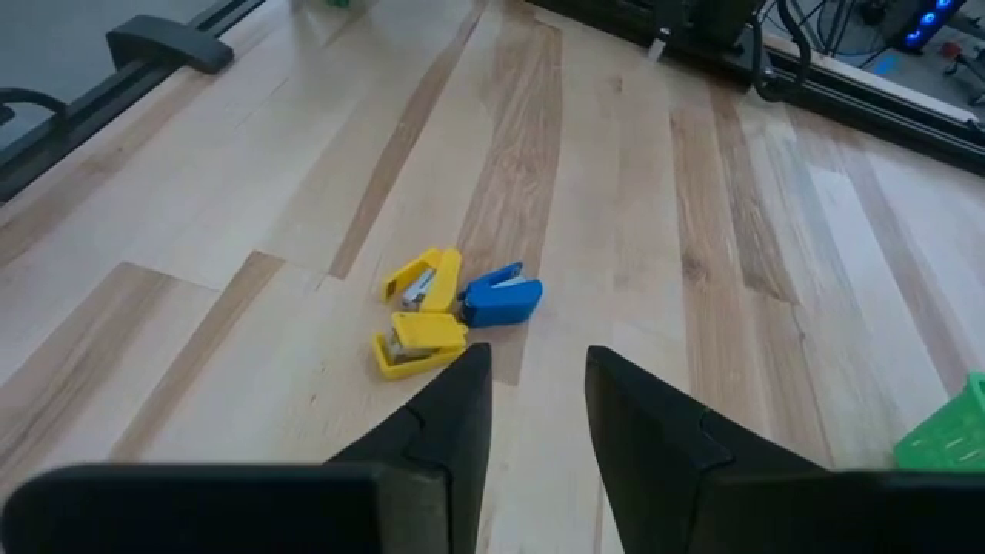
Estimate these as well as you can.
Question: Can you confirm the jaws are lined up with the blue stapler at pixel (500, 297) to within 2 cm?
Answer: no

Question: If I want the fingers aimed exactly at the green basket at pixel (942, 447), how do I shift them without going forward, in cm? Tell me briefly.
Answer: About 19.7 cm right and 9.8 cm down.

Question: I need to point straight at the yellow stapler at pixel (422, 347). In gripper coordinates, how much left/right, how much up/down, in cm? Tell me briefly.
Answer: It's 4.0 cm left and 4.2 cm down.

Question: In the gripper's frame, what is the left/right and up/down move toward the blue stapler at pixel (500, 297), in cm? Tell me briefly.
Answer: Move 0.7 cm left and 3.3 cm down.

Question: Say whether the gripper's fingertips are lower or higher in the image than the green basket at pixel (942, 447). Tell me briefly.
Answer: In the image, the gripper's fingertips appear higher than the green basket at pixel (942, 447).

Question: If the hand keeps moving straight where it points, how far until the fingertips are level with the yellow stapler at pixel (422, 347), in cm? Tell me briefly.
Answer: 8.6 cm from the fingertips.

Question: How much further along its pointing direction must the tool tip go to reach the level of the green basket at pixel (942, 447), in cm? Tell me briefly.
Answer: Still 9.4 cm.

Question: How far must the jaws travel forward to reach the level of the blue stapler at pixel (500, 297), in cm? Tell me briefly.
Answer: 11.7 cm.

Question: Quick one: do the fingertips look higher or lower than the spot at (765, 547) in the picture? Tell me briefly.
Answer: In the picture, the fingertips appear higher than the spot at (765, 547).

